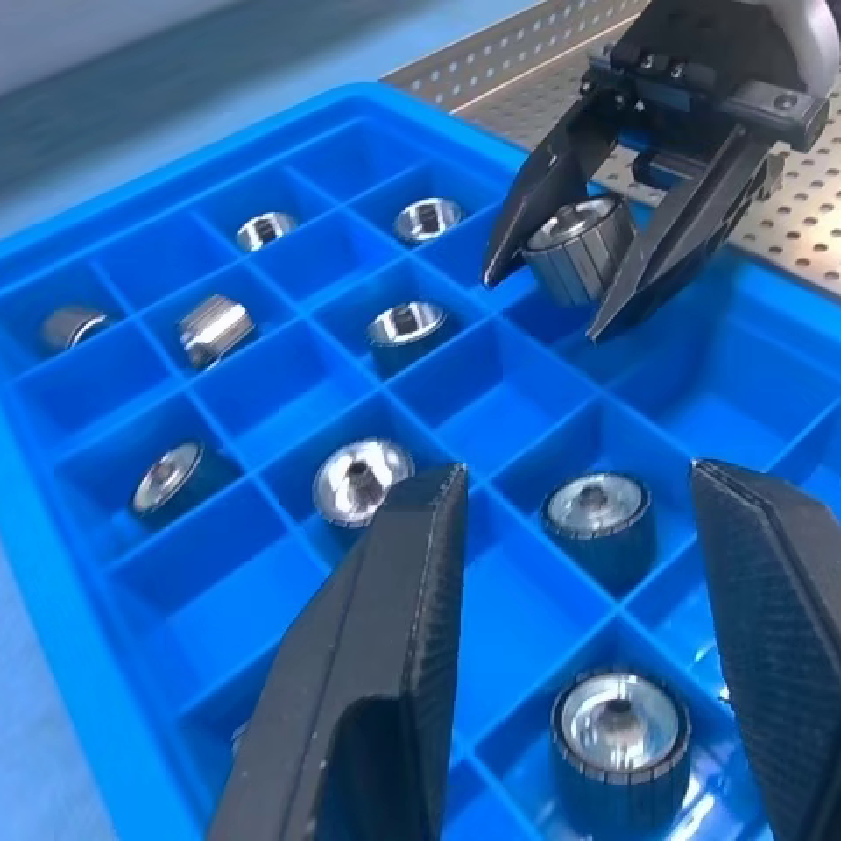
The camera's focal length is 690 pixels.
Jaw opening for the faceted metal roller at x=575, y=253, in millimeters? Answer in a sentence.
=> Side to side, the width of the faceted metal roller at x=575, y=253 is about 34 millimeters.
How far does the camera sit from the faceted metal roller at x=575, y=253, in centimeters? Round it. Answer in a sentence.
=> The z-distance from the camera to the faceted metal roller at x=575, y=253 is 21 centimeters.
